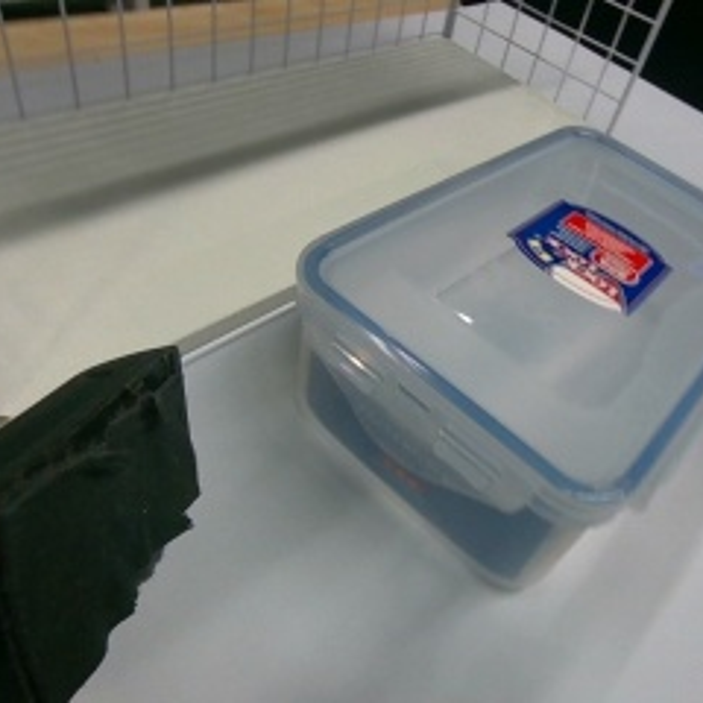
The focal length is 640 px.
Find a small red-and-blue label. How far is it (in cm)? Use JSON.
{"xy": [590, 256], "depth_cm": 23.3}
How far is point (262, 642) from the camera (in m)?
0.180
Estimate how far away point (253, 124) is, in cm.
34.1
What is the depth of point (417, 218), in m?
0.225
